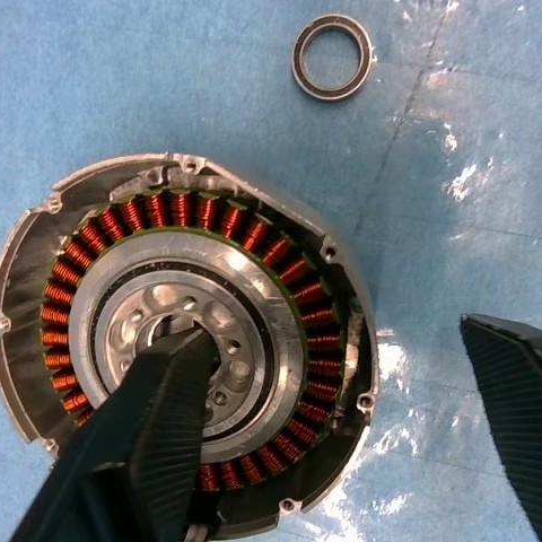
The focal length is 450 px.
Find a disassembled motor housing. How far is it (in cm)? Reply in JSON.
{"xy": [145, 247], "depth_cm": 9.8}
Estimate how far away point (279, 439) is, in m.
0.11
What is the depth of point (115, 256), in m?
0.10
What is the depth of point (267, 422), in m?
0.11
